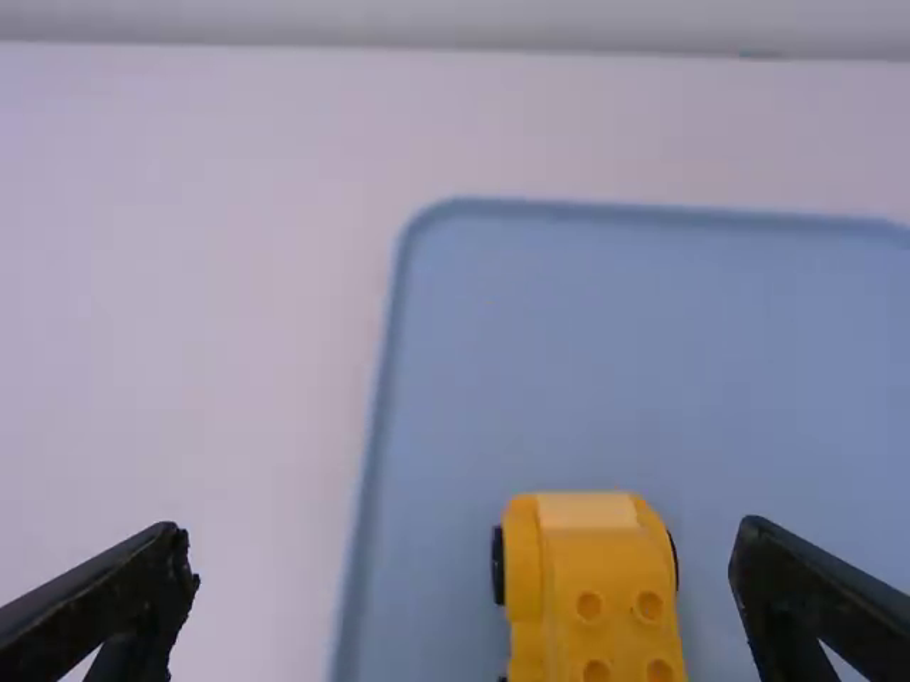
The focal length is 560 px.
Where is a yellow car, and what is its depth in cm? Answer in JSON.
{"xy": [589, 583], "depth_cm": 15.5}
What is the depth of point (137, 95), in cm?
34.9
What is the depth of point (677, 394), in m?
0.241
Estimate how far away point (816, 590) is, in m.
0.072
